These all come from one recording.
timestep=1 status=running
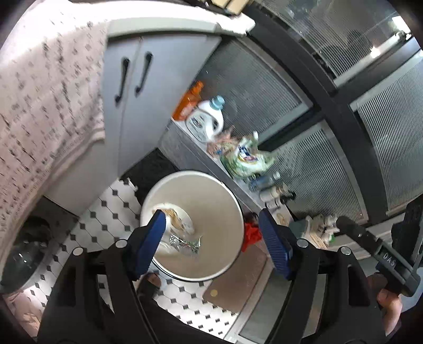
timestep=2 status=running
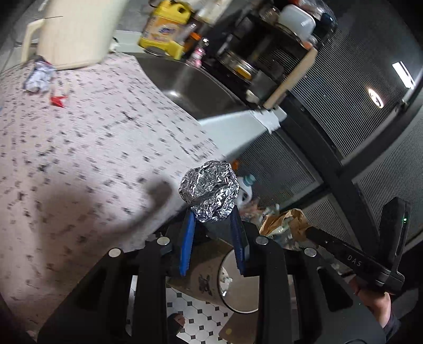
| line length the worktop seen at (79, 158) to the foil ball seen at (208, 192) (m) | 0.166 |
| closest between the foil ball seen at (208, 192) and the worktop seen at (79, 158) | foil ball |
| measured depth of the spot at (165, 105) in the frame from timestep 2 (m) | 0.293 |
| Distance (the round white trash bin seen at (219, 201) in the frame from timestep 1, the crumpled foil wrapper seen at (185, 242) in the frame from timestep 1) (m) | 0.189 |
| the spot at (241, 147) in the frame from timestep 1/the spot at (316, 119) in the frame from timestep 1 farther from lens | spot at (241, 147) in the frame from timestep 1 |
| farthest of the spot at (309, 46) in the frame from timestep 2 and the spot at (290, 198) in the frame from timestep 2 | spot at (290, 198) in the frame from timestep 2 |
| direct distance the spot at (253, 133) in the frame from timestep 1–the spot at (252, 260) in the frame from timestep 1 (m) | 1.018 |
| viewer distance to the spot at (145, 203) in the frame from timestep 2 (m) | 0.173 |
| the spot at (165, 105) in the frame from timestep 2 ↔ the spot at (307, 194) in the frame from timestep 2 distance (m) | 0.839 |
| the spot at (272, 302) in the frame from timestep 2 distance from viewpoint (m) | 0.038 |
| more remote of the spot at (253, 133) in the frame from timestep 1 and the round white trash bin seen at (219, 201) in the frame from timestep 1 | spot at (253, 133) in the frame from timestep 1 |
